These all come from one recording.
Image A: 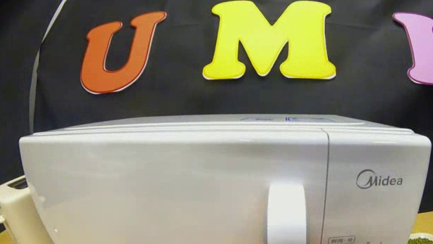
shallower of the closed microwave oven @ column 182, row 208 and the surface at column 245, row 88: The closed microwave oven @ column 182, row 208
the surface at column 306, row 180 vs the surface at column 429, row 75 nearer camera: The surface at column 306, row 180
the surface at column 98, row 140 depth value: 16.4cm
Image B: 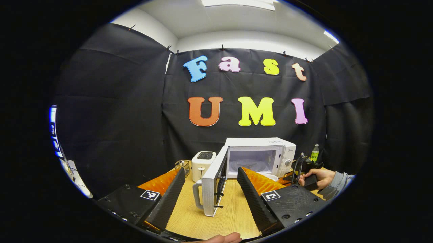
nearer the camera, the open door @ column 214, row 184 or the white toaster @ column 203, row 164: The open door
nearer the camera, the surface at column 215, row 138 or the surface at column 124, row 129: The surface at column 124, row 129
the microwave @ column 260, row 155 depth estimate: 63.1cm
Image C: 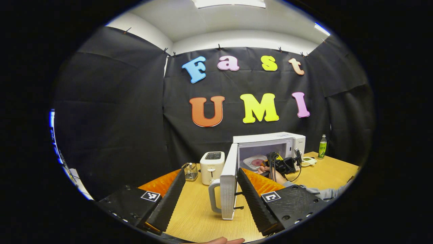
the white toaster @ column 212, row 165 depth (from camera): 44.1cm
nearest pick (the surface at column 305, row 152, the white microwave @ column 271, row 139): The white microwave @ column 271, row 139
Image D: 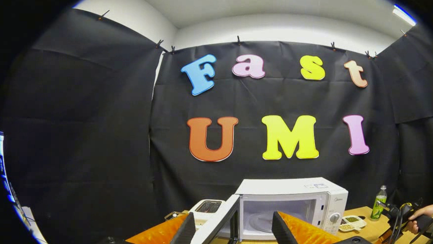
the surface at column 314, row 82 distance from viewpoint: 88.1cm
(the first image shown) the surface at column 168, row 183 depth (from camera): 14.8cm
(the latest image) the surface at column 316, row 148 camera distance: 77.0cm
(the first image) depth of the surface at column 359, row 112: 46.6cm
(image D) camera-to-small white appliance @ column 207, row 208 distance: 48.6cm
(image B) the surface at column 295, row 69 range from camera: 83.7cm
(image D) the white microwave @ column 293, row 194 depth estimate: 40.0cm
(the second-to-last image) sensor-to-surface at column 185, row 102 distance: 91.7cm
